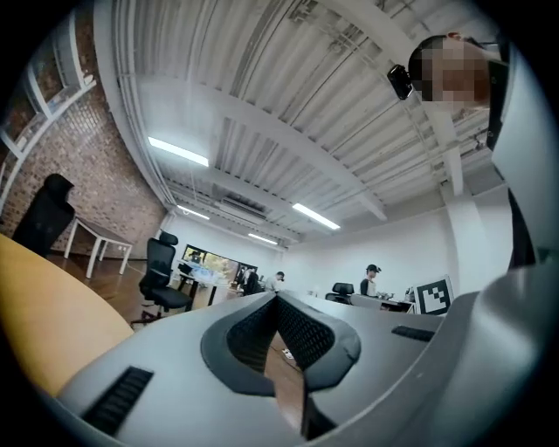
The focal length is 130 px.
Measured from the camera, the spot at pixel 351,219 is 134 in away.
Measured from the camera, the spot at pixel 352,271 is 114 in away.
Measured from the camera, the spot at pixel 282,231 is 201 in away.
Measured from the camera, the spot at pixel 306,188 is 108 in away.
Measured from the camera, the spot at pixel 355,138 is 59 in away.
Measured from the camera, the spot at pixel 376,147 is 58 in away.
